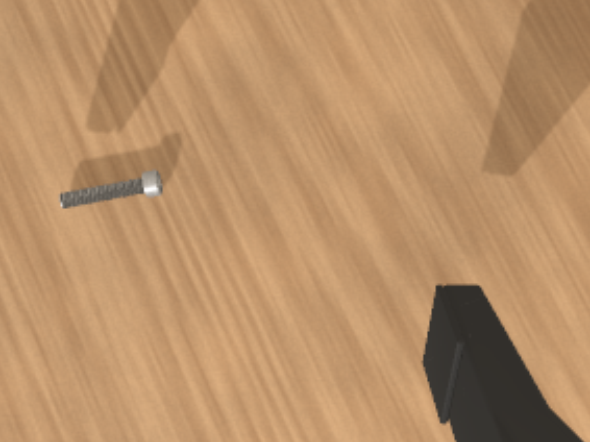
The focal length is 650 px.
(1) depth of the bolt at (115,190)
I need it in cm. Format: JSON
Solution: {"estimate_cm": 15.3}
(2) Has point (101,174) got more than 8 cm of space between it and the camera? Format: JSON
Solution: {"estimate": true}
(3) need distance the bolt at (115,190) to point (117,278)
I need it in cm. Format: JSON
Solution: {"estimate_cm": 2.1}
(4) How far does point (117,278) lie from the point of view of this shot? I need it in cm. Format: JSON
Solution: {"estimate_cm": 15.6}
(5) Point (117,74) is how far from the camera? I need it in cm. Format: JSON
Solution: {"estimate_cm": 15.9}
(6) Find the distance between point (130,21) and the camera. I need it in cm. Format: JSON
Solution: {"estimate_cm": 16.0}
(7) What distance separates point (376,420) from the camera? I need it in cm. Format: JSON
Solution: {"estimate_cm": 15.5}
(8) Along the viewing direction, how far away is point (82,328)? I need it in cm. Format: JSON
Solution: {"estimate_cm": 15.5}
